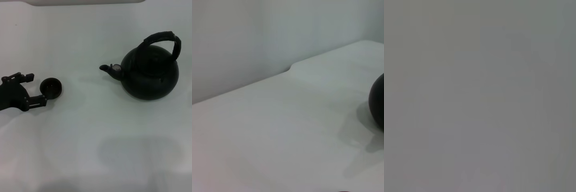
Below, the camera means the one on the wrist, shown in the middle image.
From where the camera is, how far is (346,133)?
36.0cm

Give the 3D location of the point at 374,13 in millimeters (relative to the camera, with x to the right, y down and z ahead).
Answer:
(280, -269, 795)

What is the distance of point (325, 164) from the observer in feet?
0.99

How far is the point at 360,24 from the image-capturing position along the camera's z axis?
76.1 centimetres

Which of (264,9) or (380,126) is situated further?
(264,9)

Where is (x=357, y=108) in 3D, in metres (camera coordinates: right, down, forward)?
(0.122, 0.023, 0.426)

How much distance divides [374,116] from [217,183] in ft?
0.78

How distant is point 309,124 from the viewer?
0.38 meters

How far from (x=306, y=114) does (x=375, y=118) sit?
0.355ft

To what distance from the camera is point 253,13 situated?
46.4 centimetres

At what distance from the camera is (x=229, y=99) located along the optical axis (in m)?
0.43

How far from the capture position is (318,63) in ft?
2.01

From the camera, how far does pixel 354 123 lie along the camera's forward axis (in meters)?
0.39

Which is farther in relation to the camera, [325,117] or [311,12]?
[311,12]

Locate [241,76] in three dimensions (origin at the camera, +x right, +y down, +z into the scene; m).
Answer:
(-0.096, -0.040, 0.503)

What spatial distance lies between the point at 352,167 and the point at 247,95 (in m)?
0.23

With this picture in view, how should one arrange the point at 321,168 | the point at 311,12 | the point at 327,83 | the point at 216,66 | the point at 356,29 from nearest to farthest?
the point at 321,168 < the point at 216,66 < the point at 327,83 < the point at 311,12 < the point at 356,29

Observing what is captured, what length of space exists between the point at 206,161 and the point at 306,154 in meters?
0.12

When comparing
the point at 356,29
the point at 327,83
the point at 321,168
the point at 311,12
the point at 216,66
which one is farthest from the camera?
the point at 356,29

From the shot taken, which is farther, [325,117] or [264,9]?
[264,9]

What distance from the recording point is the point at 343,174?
0.29 meters

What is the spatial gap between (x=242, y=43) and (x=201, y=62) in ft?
0.29

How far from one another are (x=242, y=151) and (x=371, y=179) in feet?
0.52
